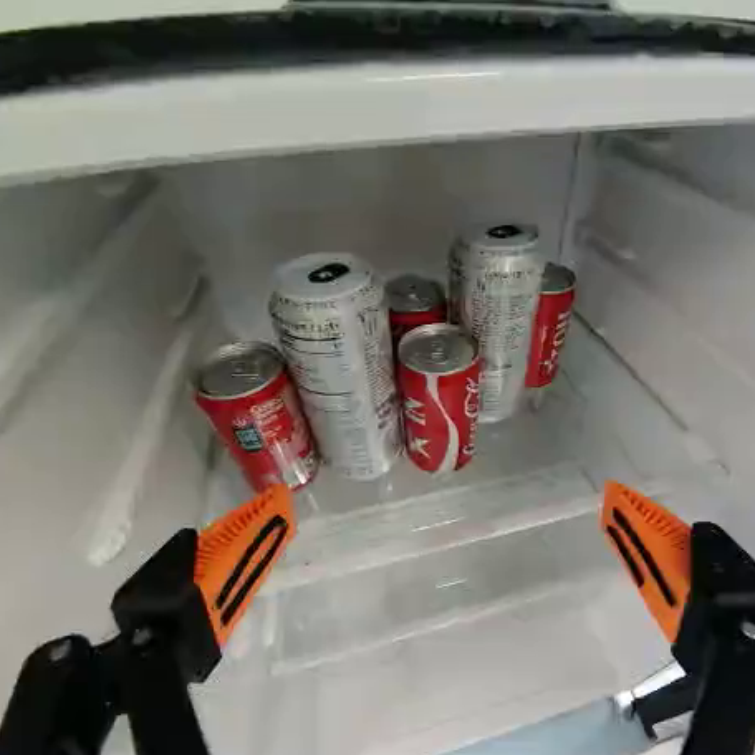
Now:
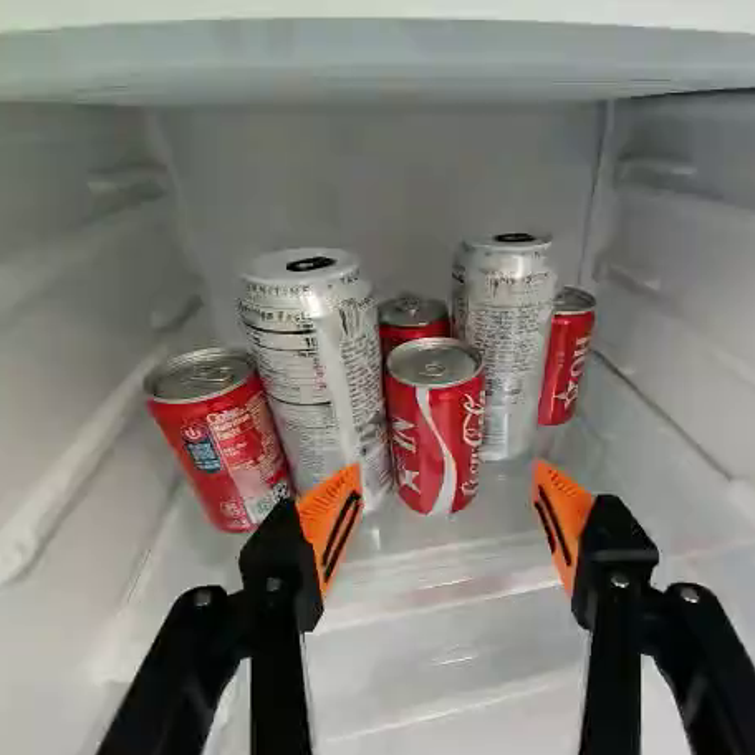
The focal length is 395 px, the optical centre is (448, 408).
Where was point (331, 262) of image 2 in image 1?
[346, 269]
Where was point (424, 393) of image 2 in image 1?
[433, 379]
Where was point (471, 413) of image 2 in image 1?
[471, 392]
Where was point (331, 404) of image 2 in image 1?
[354, 393]
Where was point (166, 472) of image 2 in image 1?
[202, 448]
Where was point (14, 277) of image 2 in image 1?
[69, 301]
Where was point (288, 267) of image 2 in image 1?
[310, 278]
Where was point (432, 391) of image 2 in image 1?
[440, 378]
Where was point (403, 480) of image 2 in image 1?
[413, 447]
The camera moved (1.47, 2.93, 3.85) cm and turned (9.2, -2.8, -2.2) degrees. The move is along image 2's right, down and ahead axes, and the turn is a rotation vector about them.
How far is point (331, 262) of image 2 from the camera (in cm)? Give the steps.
Match in image 1: (346, 269)
Lens distortion: small
With the camera's turn undone = (346, 269) rotated by (-9.2, 2.8, 2.2) degrees = (374, 335)
Shift in y = 335 − 262 = 73 px
Pixels from centre = 335 − 408 = -73 px
Depth = (focal length × move down − pixels from centre × move ahead) ÷ shift = (395 × 2.93 − (-73) × 3.85) ÷ 73 = (1157.35 − (-281.05)) ÷ 73 = 1438.4 ÷ 73 = 19.7 cm
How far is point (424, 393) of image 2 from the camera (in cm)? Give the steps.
Match in image 1: (433, 379)
Lens distortion: small
With the camera's turn undone = (433, 379) rotated by (-9.2, 2.8, 2.2) degrees = (452, 442)
Shift in y = 442 − 393 = 49 px
Pixels from centre = 442 − 408 = 34 px
Depth = (focal length × move down − pixels from centre × move ahead) ÷ shift = (395 × 2.93 − 34 × 3.85) ÷ 49 = (1157.35 − 130.9) ÷ 49 = 1026.45 ÷ 49 = 20.9 cm
